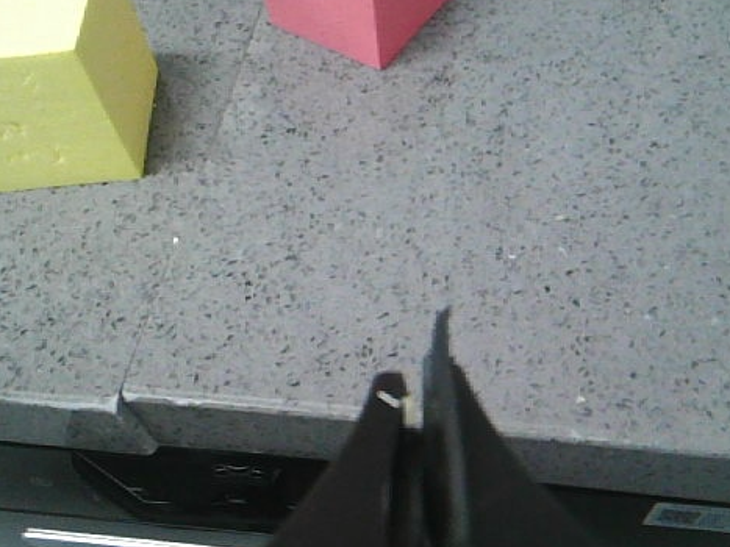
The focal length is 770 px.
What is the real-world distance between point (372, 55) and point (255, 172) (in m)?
0.070

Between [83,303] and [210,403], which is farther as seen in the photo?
[83,303]

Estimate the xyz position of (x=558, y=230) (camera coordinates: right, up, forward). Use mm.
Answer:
(66, 15, 259)

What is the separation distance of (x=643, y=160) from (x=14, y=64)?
212mm

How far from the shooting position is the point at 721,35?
1.000ft

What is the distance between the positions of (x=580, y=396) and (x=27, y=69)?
0.643 feet

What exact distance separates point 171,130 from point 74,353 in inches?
3.78

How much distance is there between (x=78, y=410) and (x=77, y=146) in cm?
9.1

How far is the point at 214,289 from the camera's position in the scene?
259 mm

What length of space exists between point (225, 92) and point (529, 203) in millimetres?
131

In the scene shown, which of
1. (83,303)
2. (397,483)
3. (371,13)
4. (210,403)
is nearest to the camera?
(397,483)

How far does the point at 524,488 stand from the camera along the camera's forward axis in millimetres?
81

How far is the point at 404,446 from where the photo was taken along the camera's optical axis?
9.3 cm

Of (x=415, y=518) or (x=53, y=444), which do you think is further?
(x=53, y=444)

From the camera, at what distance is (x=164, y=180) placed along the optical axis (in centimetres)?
28.7

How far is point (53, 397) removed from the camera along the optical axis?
0.244m

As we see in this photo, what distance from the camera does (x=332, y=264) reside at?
261mm

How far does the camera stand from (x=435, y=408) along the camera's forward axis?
0.098m

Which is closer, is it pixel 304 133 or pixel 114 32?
pixel 114 32

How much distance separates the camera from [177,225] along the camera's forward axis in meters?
0.275

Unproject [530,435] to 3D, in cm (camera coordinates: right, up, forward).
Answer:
(4.8, -4.6, 22.4)

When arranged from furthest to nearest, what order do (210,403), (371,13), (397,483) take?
(371,13)
(210,403)
(397,483)

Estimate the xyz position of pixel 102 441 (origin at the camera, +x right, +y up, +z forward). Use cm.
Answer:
(-8.5, -5.4, 26.2)
